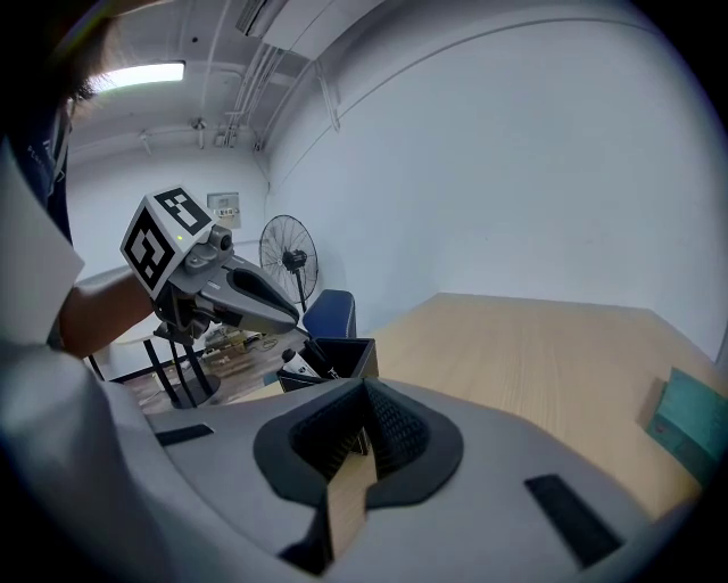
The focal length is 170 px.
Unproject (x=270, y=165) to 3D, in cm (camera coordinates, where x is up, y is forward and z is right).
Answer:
(186.6, 202.1, -140.6)

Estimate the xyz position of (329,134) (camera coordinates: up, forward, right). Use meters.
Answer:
(1.270, 1.094, -0.290)

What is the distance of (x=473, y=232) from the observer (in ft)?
2.135

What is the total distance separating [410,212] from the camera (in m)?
0.841

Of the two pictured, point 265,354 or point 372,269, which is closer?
point 372,269

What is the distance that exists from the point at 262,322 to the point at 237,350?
94.59 inches

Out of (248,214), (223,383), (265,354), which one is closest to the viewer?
(223,383)

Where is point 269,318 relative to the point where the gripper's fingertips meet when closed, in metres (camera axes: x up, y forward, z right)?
(0.027, 0.049, -0.088)

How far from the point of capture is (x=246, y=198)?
2.016 m

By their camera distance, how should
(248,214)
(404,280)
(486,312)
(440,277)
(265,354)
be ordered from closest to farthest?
(486,312), (440,277), (404,280), (265,354), (248,214)

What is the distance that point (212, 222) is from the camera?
0.139m

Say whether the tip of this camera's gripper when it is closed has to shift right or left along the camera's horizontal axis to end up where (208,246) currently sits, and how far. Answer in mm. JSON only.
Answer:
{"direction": "left", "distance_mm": 154}

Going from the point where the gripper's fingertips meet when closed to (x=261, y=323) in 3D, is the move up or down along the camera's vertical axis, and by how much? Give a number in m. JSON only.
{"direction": "up", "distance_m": 0.021}

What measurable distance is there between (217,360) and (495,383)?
255.6 centimetres

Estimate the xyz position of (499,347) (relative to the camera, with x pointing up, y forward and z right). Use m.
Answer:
(-0.123, 0.312, 0.296)

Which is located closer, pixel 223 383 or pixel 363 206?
pixel 363 206

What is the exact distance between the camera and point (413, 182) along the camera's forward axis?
781 millimetres

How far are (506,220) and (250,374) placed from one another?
89.39 inches

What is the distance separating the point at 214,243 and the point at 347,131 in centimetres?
137.9

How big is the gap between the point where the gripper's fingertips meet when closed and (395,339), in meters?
0.349

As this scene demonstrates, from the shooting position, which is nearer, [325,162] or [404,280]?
[404,280]

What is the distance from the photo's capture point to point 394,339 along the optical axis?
43.8 centimetres

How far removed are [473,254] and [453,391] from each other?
2.099 feet

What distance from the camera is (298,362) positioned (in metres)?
0.159

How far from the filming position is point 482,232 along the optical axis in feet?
2.045

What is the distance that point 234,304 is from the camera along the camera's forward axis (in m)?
0.135

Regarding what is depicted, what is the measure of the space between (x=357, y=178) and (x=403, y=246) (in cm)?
57.5
